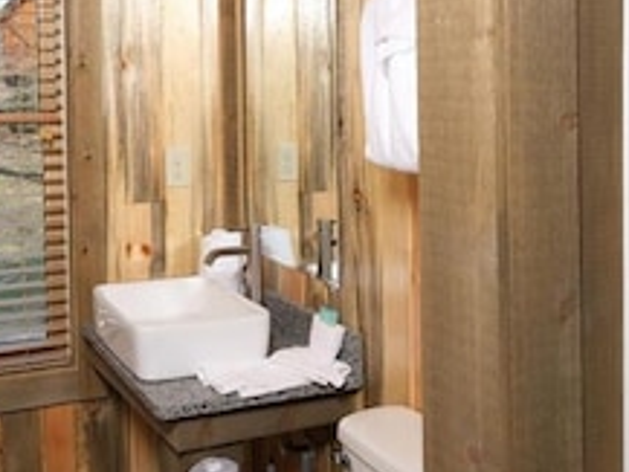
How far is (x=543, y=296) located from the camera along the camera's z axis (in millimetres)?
1006

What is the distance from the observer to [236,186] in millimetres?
2637

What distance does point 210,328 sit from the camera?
6.88ft

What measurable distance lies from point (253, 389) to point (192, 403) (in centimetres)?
16

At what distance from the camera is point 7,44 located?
2328 millimetres

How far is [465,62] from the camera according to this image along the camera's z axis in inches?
38.5

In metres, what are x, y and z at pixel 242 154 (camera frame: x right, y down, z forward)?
(-0.23, -0.26, 2.61)

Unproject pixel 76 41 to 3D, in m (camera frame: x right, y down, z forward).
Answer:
(-0.71, -0.58, 2.39)

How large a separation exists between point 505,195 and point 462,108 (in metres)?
0.11

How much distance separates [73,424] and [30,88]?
1011 millimetres

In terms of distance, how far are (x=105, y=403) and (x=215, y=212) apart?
67cm

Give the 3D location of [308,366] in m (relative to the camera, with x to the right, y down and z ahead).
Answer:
(-0.02, 0.31, 2.13)

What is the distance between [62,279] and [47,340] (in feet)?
0.60

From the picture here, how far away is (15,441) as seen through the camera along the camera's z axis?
8.11 feet

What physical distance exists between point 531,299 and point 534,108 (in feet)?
0.71

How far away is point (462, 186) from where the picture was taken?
3.31 ft

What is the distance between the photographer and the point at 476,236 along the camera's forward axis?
996mm

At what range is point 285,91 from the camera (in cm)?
235
